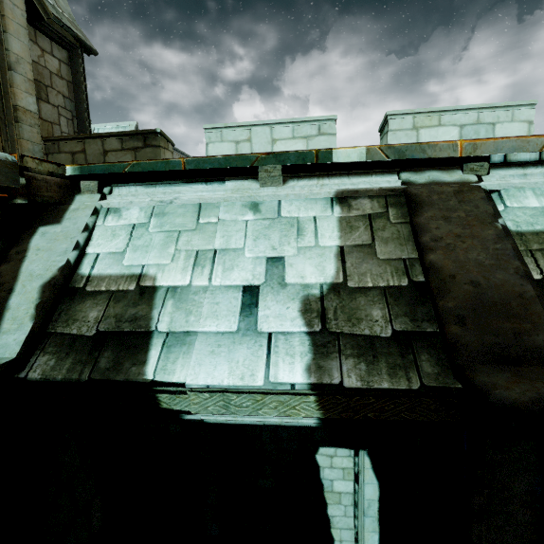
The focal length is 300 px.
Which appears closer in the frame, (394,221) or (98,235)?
(394,221)

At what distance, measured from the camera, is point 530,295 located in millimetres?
2050

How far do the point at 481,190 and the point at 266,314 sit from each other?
7.08ft

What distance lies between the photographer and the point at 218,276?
8.34 feet

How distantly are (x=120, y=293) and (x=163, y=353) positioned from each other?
28.9 inches

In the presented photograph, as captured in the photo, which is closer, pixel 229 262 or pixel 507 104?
pixel 229 262

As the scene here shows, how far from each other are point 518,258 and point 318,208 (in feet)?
5.12

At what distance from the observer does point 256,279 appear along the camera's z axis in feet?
8.17

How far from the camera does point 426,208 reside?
2564mm

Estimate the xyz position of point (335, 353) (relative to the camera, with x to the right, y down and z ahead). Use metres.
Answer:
(0.43, 0.55, 2.06)

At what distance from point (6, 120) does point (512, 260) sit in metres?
8.37

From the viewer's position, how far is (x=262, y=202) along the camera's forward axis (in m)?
2.86

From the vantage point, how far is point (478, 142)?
2.66m

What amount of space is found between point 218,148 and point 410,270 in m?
4.73

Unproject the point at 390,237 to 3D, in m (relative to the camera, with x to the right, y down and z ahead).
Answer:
(1.00, -0.29, 2.53)

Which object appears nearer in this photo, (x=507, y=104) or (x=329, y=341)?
(x=329, y=341)

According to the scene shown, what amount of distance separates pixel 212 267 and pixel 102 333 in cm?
98

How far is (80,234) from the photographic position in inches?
112

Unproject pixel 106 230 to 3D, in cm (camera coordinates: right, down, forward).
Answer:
(-160, -40, 293)

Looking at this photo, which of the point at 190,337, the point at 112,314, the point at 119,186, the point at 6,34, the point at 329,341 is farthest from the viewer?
the point at 6,34

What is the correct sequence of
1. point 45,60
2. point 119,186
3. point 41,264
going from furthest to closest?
1. point 45,60
2. point 119,186
3. point 41,264

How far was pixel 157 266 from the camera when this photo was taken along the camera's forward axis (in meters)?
2.66

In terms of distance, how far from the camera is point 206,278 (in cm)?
254
